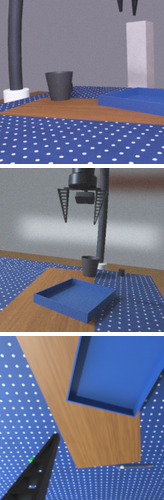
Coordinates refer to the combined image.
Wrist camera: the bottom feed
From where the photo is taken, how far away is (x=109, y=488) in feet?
2.159

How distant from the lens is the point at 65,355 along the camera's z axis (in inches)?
11.92

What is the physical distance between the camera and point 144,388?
32.8cm

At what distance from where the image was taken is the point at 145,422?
1.314ft

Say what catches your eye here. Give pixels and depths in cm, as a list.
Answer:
- tray [117,362]: 29.5 cm
- pen [133,466]: 53.0 cm

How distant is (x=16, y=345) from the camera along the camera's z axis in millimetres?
301

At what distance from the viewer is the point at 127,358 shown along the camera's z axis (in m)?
0.288

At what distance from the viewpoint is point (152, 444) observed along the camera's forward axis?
45.7 cm

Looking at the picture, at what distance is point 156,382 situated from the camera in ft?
1.043

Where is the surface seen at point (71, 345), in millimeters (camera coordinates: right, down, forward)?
(-21, -142, 287)
